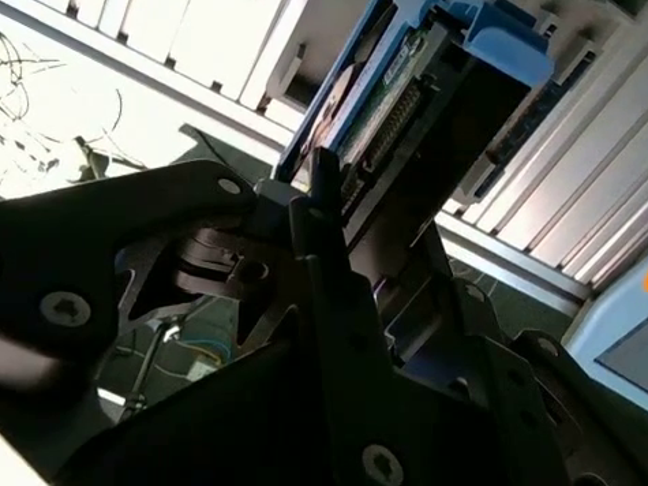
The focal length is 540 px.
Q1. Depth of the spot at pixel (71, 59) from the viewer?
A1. approx. 0.427 metres

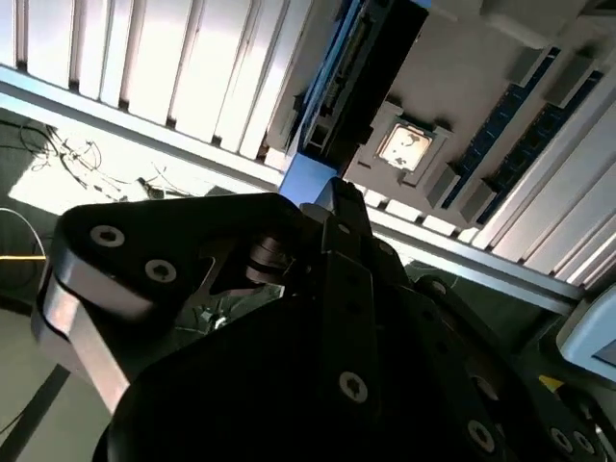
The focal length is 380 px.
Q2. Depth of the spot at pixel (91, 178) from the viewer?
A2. approx. 1.249 metres

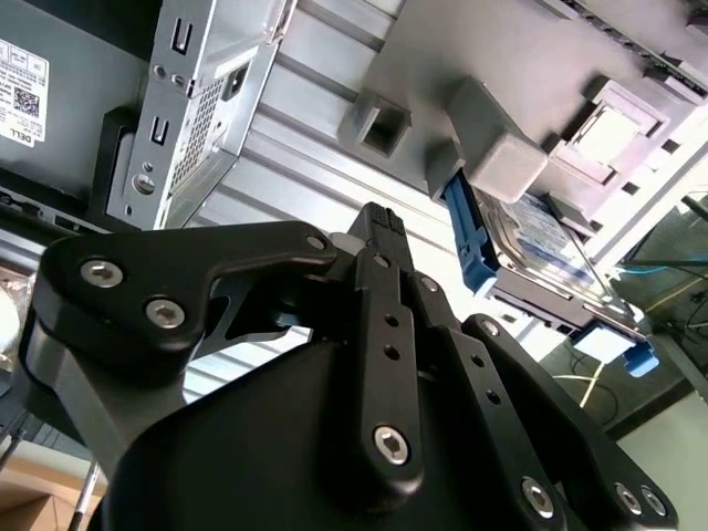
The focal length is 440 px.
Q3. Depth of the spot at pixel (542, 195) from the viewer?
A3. approx. 0.354 metres

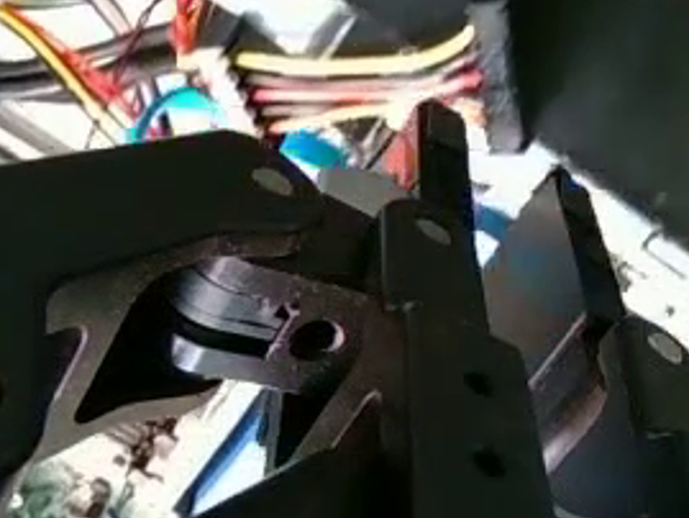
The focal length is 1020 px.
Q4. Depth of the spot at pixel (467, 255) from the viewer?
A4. approx. 0.118 metres

